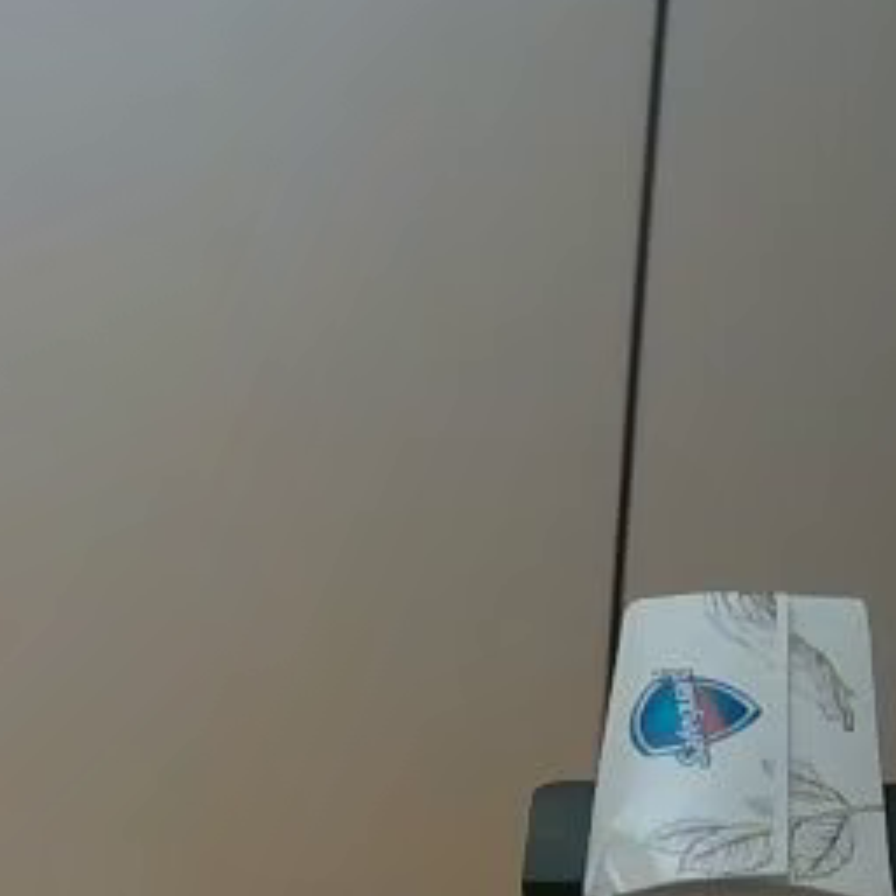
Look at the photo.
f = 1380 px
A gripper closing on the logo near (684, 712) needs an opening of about 1.2 centimetres.
